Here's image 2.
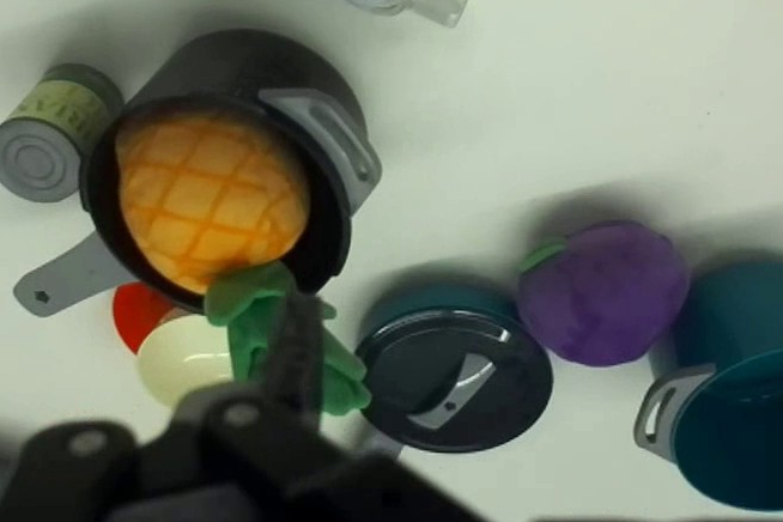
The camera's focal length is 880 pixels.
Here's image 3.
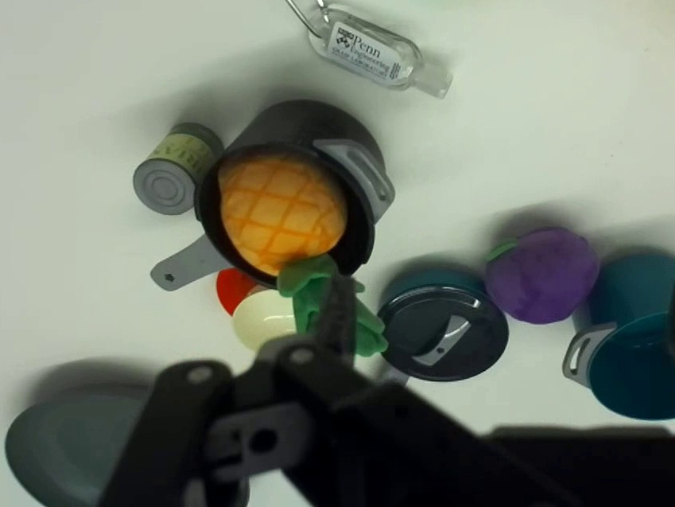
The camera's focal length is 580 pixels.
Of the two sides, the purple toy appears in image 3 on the right.
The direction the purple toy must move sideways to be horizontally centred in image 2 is left.
